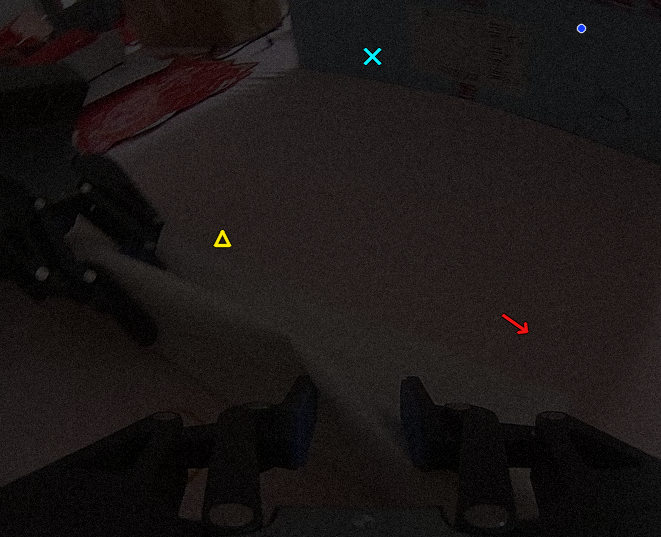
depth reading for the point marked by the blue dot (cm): 28
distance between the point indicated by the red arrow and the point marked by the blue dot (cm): 27
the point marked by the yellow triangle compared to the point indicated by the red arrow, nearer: point indicated by the red arrow
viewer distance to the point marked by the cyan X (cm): 46
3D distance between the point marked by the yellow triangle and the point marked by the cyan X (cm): 29
